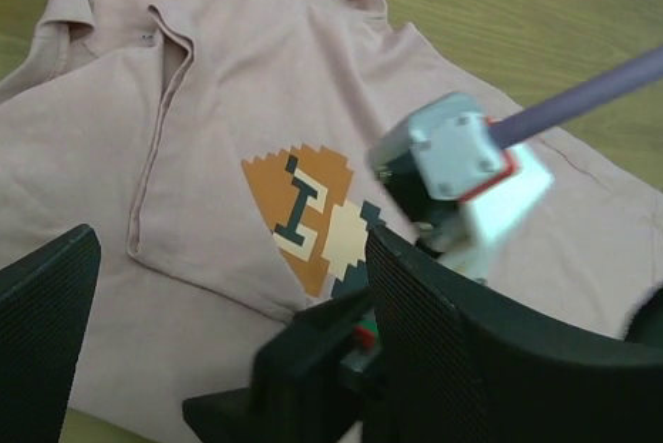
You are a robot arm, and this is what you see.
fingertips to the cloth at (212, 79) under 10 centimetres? No.
